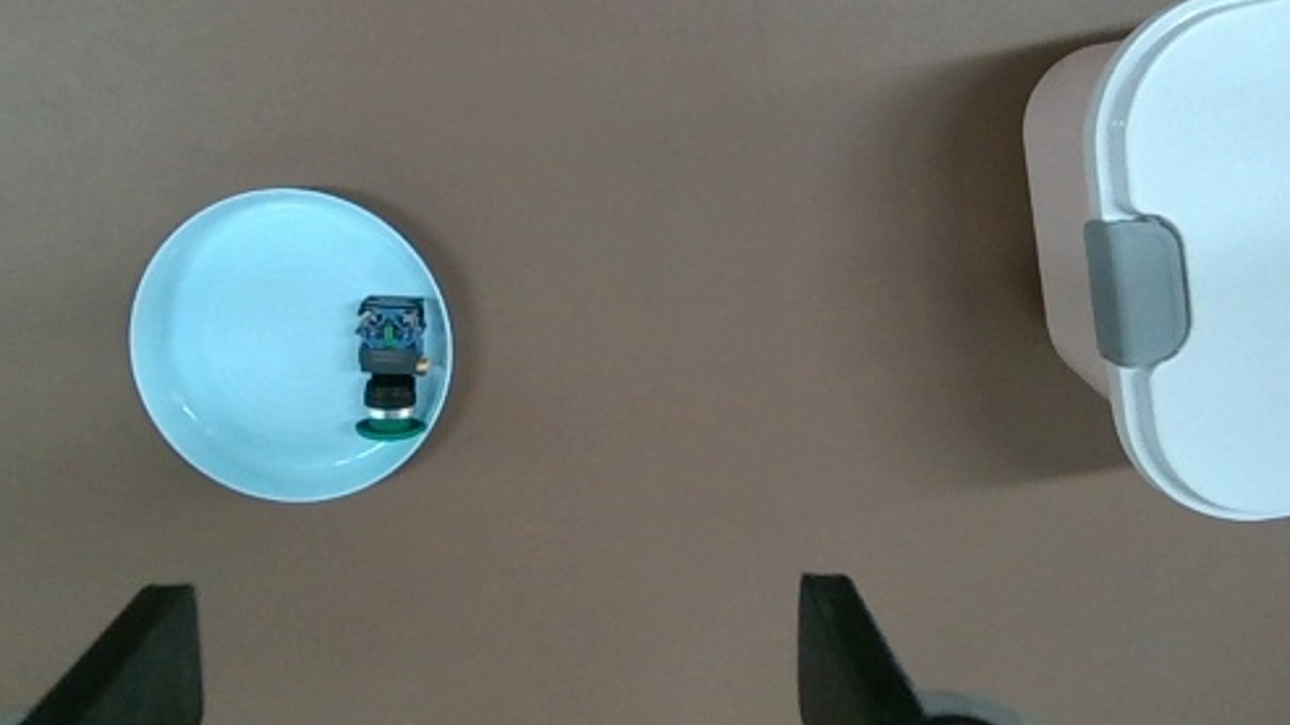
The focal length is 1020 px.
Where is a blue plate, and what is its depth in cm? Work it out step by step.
Pixel: (242, 320)
Opposite edges: (132, 345), (451, 345)
Apparent span = 451 - 132 = 319 px
True span ≈ 18.3 cm
Distance from the camera = focal length × true span / apparent span = 1020 × 18.3 / 319 = 58.5 cm
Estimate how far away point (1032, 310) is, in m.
0.58
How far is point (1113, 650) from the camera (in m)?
0.61
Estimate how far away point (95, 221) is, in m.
0.58
